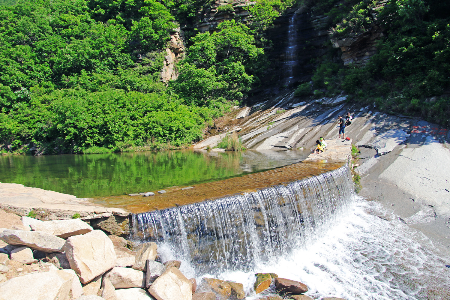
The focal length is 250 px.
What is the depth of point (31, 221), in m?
4.074
